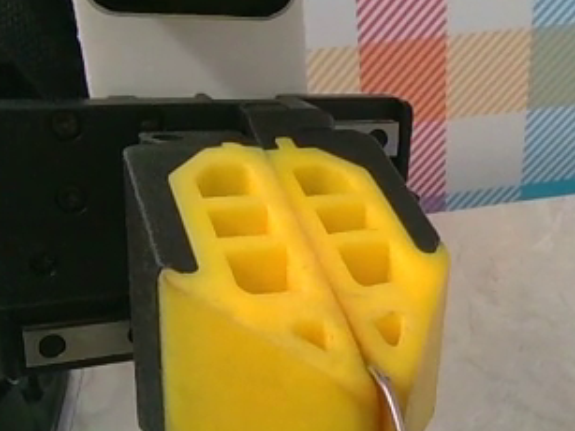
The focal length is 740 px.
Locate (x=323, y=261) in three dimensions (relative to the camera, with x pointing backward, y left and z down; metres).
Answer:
(-0.119, -0.006, 0.008)

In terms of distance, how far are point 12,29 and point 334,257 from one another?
0.136 meters

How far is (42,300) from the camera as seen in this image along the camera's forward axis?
0.161 m

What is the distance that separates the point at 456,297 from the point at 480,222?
134mm

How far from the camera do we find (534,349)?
540mm

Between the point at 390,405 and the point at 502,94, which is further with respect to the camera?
the point at 502,94

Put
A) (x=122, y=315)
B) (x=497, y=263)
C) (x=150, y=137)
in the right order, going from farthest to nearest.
(x=497, y=263) → (x=122, y=315) → (x=150, y=137)

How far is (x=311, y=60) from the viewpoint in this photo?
0.714 metres

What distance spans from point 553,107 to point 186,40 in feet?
2.207

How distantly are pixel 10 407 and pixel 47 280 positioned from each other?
0.339m

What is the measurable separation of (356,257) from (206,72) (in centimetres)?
6.9

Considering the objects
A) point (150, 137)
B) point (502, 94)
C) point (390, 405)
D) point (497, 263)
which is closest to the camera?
point (390, 405)

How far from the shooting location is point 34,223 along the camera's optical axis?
0.508ft

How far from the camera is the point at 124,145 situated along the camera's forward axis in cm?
15.5

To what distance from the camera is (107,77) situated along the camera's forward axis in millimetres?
167

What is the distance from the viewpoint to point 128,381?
22.29 inches

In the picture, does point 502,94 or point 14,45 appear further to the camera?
point 502,94

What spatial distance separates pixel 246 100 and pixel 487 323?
0.457 m

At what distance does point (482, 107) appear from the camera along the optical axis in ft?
2.470

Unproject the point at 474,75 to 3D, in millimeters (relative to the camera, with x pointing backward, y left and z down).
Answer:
(-736, -190, -141)

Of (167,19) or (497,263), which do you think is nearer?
(167,19)

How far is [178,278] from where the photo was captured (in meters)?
0.111

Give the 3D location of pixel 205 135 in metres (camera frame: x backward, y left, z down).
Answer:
(-0.153, 0.016, -0.016)
